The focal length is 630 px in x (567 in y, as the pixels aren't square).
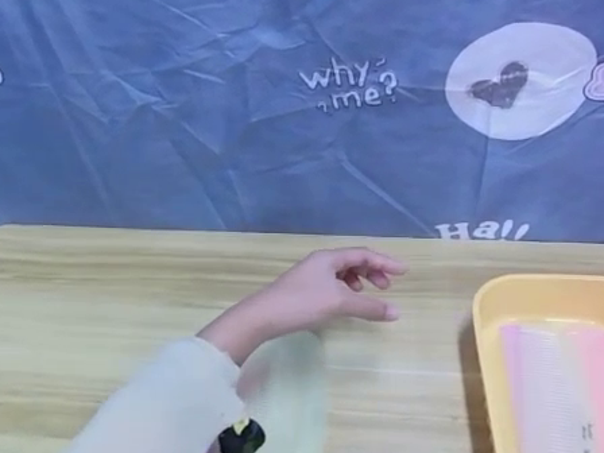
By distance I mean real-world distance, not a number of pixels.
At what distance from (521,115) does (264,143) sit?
244mm

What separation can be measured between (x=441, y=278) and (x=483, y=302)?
0.327 ft

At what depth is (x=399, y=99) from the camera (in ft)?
1.84

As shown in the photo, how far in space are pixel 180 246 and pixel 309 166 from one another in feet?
0.65

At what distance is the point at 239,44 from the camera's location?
533 mm

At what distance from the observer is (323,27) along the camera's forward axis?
0.51 m

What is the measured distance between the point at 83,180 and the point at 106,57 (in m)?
0.18

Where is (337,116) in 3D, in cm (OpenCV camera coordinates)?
(3.3, -11.6, 58.3)

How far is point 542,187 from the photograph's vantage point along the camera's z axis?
624 millimetres

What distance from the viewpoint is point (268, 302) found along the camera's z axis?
1.568 feet

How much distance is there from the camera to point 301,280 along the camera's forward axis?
1.603 ft

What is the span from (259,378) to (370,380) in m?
0.10

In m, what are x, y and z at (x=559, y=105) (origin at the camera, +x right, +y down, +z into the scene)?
(0.230, -0.120, 0.550)

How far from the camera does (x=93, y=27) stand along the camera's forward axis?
0.52 meters

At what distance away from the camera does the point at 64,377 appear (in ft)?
1.94

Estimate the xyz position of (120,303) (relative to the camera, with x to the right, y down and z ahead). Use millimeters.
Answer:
(-190, 90, 665)

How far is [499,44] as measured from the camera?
0.51 m
